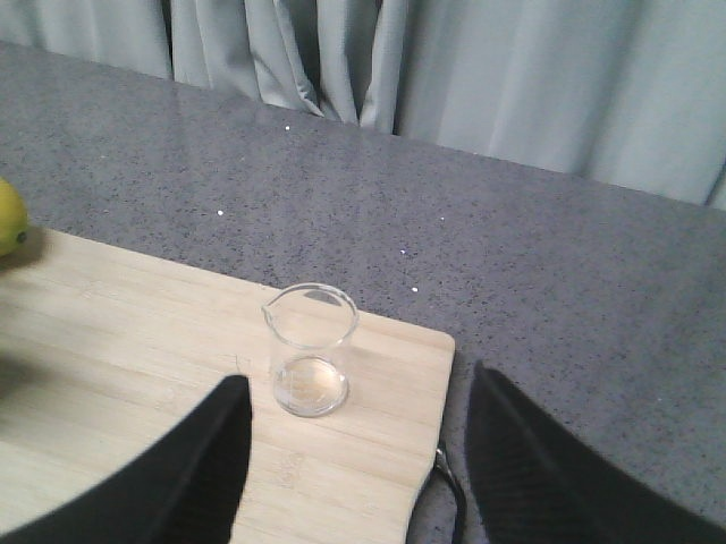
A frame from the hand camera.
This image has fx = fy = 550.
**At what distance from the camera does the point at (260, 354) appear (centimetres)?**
Depth: 34.2 cm.

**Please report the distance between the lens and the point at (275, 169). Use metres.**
About 0.556 m from the camera.

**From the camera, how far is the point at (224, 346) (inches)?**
13.6 in or so.

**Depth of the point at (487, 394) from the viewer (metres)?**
About 0.101 m.

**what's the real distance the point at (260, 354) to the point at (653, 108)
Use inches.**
That's roughly 18.4 in.

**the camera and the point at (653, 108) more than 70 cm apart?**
No.

